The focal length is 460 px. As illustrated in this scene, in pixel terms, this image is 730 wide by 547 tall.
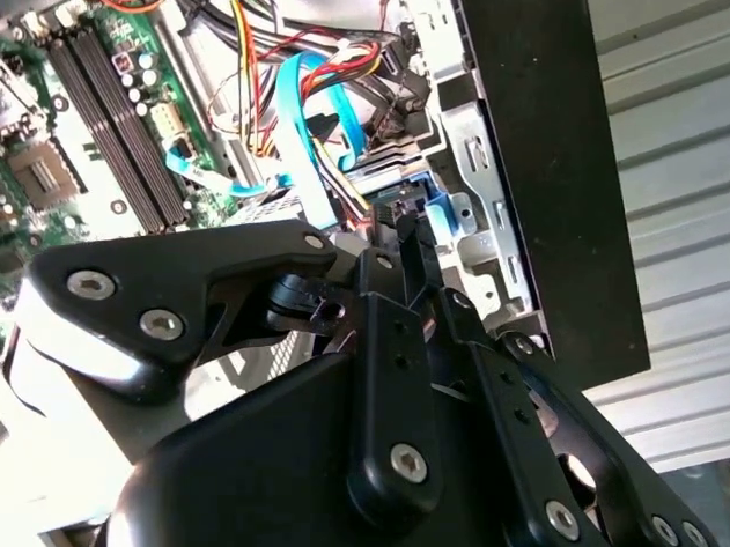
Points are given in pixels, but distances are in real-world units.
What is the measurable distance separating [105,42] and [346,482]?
0.319 meters

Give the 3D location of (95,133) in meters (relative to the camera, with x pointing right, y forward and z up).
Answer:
(-0.178, 0.298, 0.093)

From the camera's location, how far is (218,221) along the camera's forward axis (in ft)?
1.055

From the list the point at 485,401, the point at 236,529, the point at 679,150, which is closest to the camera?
the point at 236,529

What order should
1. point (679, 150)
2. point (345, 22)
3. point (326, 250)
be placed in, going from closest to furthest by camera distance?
point (326, 250) → point (345, 22) → point (679, 150)

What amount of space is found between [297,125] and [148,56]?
19.9 centimetres

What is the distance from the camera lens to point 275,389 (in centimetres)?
7.4

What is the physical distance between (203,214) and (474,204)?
0.707 feet

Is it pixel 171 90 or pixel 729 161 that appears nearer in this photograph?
pixel 171 90

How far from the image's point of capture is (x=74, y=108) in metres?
0.297

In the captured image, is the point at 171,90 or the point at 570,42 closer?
the point at 570,42

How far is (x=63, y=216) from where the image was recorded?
12.87 inches

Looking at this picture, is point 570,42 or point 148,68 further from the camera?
point 148,68

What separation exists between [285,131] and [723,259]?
1.174ft

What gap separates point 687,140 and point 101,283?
36.5 centimetres

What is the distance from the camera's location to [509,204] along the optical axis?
0.160m

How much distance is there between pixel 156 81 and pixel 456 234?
22.5 cm

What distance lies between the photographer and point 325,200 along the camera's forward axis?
143 mm

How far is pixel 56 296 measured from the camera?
65 millimetres

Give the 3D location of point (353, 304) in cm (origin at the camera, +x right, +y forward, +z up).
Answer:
(-0.3, 10.4, -0.7)

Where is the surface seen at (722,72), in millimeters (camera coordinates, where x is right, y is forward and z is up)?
(231, 292, 130)

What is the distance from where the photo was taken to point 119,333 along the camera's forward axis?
6.6cm

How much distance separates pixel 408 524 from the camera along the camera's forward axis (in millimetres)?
61
